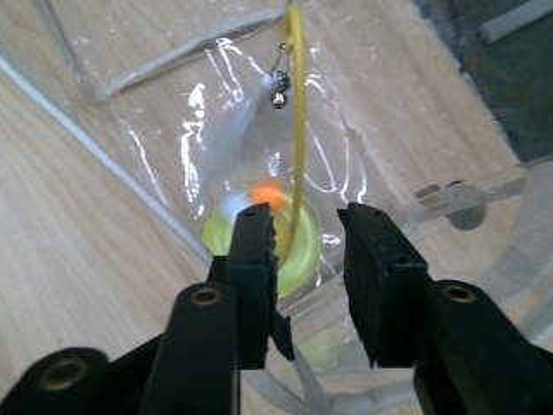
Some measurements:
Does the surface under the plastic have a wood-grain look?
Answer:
Yes, the surface has a light wood-grain look.
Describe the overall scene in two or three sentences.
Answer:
A black two-fingered gripper reaches down over a light wood-grain surface covered with clear plastic packaging. Near the fingers are a curved yellow rod, a pale feather with shiny metal pieces, and a round yellow-green item with an orange ball. A dark greenish area is visible in the upper right corner.
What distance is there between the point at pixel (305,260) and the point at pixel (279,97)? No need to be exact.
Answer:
about 15 centimeters
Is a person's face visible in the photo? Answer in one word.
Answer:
No
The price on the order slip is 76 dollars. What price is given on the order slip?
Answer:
The price on the order slip is 76 dollars.
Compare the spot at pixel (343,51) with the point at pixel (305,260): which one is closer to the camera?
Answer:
the point at pixel (305,260)
